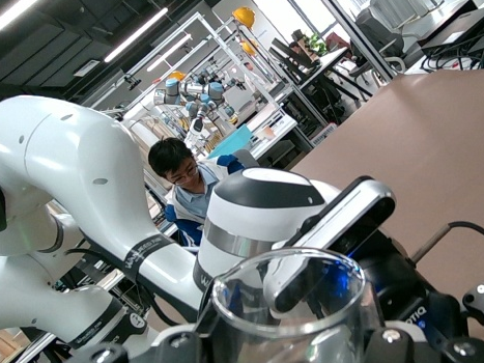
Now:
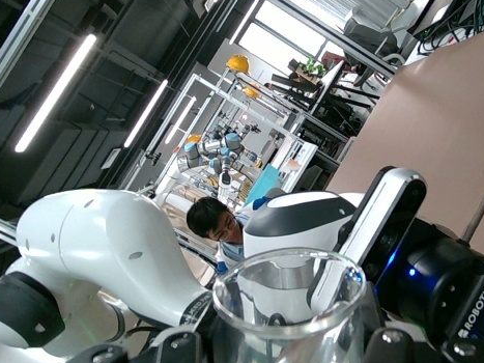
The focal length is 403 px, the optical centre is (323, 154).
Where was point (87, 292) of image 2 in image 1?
[37, 200]
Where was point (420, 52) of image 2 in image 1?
[423, 67]
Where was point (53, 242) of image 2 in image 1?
[20, 143]
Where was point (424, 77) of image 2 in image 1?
[419, 92]
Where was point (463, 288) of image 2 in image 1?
[399, 305]
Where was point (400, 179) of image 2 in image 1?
[374, 193]
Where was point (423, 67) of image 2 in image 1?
[421, 82]
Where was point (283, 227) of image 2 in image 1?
[251, 199]
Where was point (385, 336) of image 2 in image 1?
on the gripper
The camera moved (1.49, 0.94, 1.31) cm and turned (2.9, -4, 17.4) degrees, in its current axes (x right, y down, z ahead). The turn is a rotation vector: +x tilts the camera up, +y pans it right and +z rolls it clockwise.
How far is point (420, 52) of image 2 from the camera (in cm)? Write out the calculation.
In image 1: (423, 67)
Lens distortion: small
Without the rotation = (423, 67) rotated by (-2.9, 4, -17.4) degrees = (424, 56)
Shift in x = 424 - 420 = 4 px, too small to triangulate
Depth by eye: about 128.8 cm
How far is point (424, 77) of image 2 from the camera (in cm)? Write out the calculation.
In image 1: (419, 92)
Lens distortion: small
Without the rotation = (419, 92) rotated by (-2.9, 4, -17.4) degrees = (428, 81)
Shift in x = 428 - 424 = 4 px, too small to triangulate
Depth by eye: about 112.9 cm
